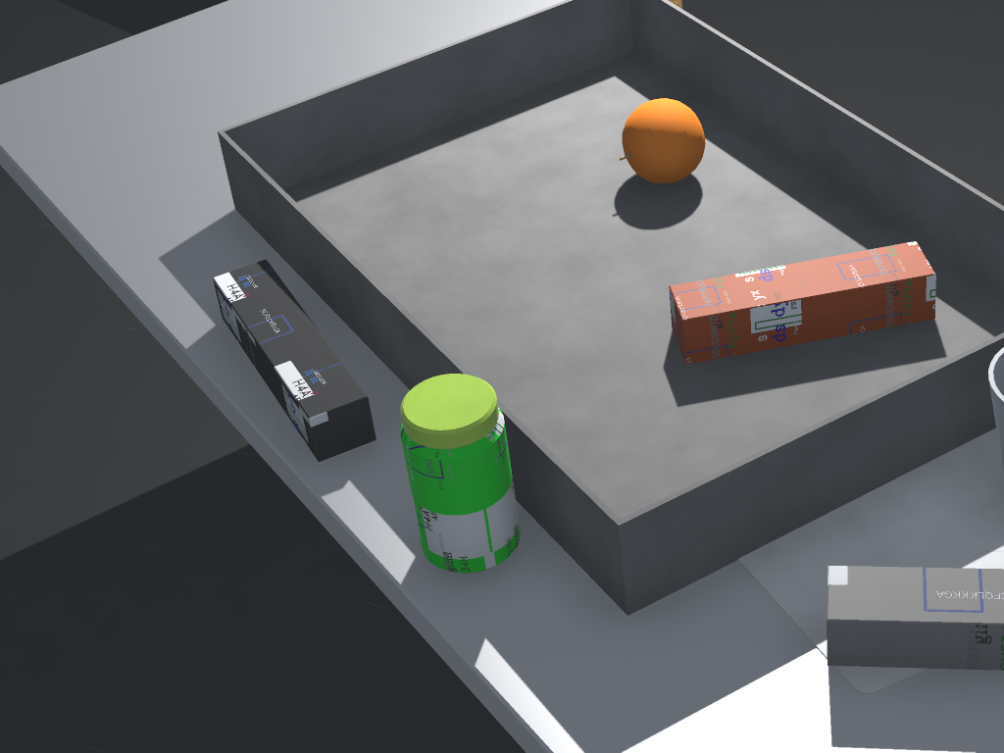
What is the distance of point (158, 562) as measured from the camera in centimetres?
225.9

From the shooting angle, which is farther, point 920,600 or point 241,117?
point 241,117

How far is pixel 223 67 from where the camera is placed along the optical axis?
186.7 cm

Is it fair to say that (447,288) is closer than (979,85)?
Yes

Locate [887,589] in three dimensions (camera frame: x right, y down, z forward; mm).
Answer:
(226, 125, 1169)

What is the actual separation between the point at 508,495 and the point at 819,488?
0.650 feet

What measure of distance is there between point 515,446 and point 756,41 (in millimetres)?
1897

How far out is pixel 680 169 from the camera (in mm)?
1581

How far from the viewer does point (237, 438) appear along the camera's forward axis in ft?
7.948

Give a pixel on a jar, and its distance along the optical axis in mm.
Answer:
[459,473], 1220 mm

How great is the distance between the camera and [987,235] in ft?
4.692

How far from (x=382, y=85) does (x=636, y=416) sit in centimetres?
44.4

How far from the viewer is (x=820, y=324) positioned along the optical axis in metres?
1.417

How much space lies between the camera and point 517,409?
1.402 metres

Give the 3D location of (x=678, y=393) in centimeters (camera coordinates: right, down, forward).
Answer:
(12.4, 1.2, 139.6)

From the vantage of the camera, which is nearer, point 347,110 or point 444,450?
point 444,450

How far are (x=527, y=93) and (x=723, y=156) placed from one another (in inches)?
8.28

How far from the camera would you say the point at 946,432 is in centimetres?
130.6
